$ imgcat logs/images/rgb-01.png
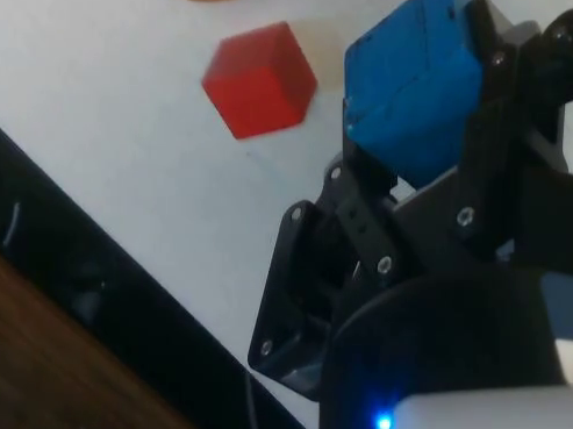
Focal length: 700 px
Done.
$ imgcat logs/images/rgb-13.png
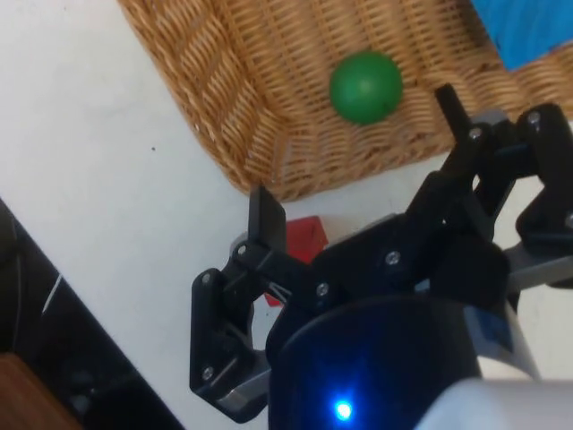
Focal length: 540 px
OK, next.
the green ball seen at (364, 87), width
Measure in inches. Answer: Somewhere near 1.7 in.
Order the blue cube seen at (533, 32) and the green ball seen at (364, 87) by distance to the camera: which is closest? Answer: The blue cube, it seems.
